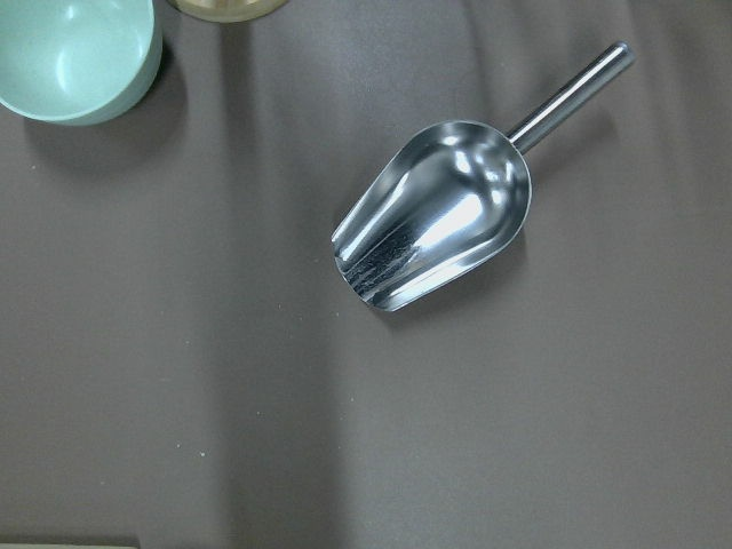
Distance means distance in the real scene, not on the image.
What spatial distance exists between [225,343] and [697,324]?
33.7 centimetres

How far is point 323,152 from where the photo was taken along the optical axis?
40.1cm

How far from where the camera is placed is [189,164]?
40.8 cm

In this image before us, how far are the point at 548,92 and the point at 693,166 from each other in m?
0.116

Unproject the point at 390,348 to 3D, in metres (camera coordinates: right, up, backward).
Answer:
(0.017, -0.055, -0.384)

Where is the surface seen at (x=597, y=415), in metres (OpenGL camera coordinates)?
(0.161, -0.100, -0.369)

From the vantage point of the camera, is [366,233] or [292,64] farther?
[292,64]

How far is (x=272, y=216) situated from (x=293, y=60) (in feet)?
0.405

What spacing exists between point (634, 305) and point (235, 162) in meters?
0.311

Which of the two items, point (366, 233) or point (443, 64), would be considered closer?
point (366, 233)

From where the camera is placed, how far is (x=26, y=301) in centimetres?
40.8

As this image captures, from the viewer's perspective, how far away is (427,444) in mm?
377

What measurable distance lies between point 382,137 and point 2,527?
1.343 feet

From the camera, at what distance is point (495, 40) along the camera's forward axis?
1.306 ft

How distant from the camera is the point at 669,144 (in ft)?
1.251

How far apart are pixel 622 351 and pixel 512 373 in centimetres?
7.8

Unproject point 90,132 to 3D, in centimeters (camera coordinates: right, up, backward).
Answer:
(-21.8, 11.1, -41.6)

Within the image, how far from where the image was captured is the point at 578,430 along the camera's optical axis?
369 millimetres

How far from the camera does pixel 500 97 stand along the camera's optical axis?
39.4 centimetres

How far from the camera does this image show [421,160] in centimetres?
36.0

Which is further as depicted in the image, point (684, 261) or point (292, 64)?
point (292, 64)
